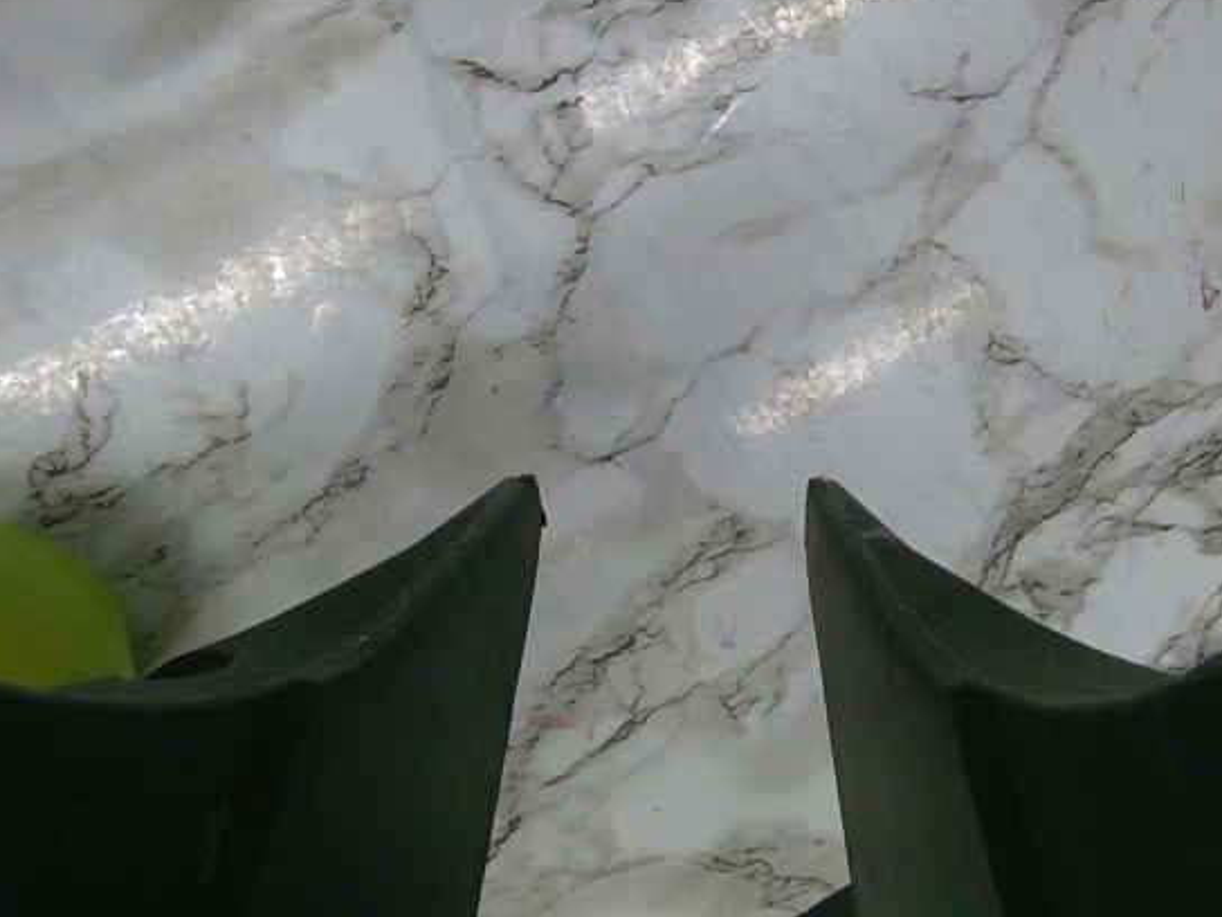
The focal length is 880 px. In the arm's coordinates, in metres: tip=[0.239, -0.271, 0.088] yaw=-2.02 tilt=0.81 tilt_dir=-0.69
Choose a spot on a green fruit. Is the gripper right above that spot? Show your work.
Green fruit: at (55, 628)
Spot straight below the gripper: (610, 439)
Offset right in the image ≈ -0.109 m
Offset up in the image ≈ -0.026 m
Image right, in the arm's axes = (cos(yaw), sin(yaw)) = (cos(-2.02), sin(-2.02)) = (-0.434, -0.901)
Image up, in the arm's axes = (-sin(yaw), cos(yaw)) = (0.901, -0.434)
Move = offset right × image right + offset up × image up = -0.109 × (-0.434, -0.901) + (-0.026) × (0.901, -0.434) = (0.024, 0.109) m
Target = tip + move = (0.239, -0.271) + (0.024, 0.109) = (0.263, -0.162) m
Distance to move = √(0.024² + 0.109²) = 0.112 m
Lined up (within 0.02 m)? 0.112 ≥ 0.02, so no
